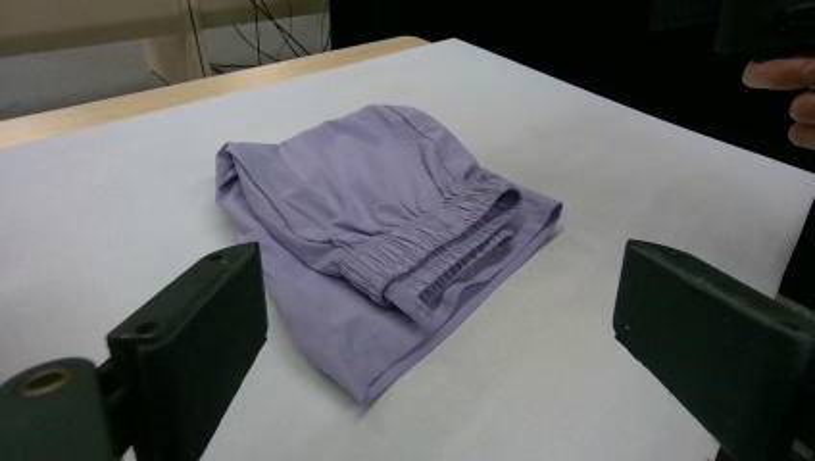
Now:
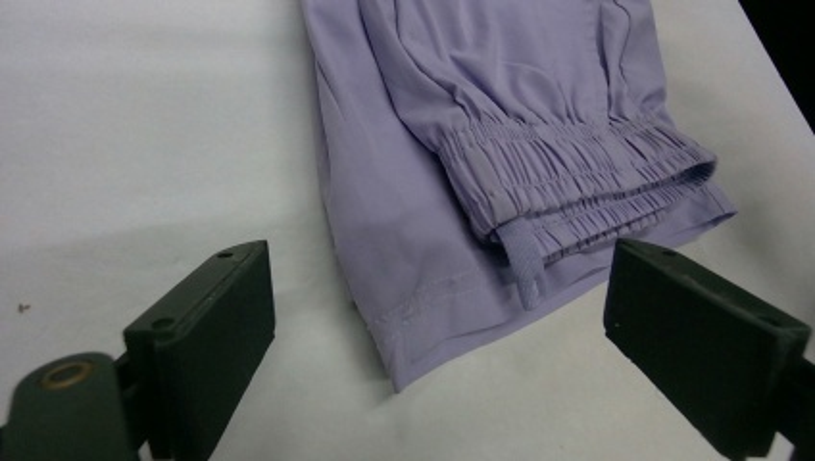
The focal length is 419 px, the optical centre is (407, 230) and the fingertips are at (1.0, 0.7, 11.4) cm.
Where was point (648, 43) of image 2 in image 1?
[453, 145]
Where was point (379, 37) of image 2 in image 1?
[283, 239]
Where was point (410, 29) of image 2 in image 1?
[300, 225]
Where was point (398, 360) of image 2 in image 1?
[355, 386]
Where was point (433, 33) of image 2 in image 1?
[314, 219]
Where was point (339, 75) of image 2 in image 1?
[269, 268]
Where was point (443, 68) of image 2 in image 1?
[324, 233]
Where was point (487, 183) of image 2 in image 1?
[366, 275]
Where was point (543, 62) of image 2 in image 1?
[383, 197]
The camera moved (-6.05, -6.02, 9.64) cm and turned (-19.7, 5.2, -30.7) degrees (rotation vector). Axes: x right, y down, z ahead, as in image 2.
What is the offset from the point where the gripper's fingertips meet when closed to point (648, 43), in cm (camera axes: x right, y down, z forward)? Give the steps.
Same point in image 1: (453, 145)
Lens distortion: small
Without the rotation = (453, 145) rotated by (19.7, -5.2, 30.7) degrees = (502, 18)
Shift in x = 502 - 648 = -146 px
Pixels from centre = 502 - 407 = 95 px
Depth = (focal length · move right - pixels from centre · move ahead) / shift = (419 · (-6.05) - 95 · 9.64) / (-146) = (-2534.95 - 915.8) / (-146) = -3450.75 / (-146) = 23.6 cm
Right of the camera ≈ 13.7 cm
Down from the camera ≈ -10.7 cm
From the fingertips = (right, down, depth) - fingertips = (13.7, -10.7, 23.6) - (1.0, 0.7, 11.4) = (12.7, -11.4, 12.2) cm
Would the fingertips close on that exact spot? no
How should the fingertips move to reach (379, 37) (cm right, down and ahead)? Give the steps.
Same point in image 1: (283, 239)
Lens distortion: small
Without the rotation = (283, 239) rotated by (19.7, -5.2, 30.7) degrees = (285, 10)
Shift in x = 285 - 379 = -94 px
Pixels from centre = 285 - 407 = -122 px
Depth = (focal length · move right - pixels from centre · move ahead) / shift = (419 · (-6.05) - (-122) · 9.64) / (-94) = (-2534.95 - (-1176.08)) / (-94) = -1358.87 / (-94) = 14.5 cm
Right of the camera = (x - centre x) · depth / focal length = (379 - 407) · 14.5 / 419 = -1.0 cm
Down from the camera = (y - centre y) · depth / focal length = (37 - 230) · 14.5 / 419 = -6.7 cm
From the fingertips = (right, down, depth) - fingertips = (-1.0, -6.7, 14.5) - (1.0, 0.7, 11.4) = (-2.0, -7.4, 3.1) cm
Would the fingertips close on that exact spot? no
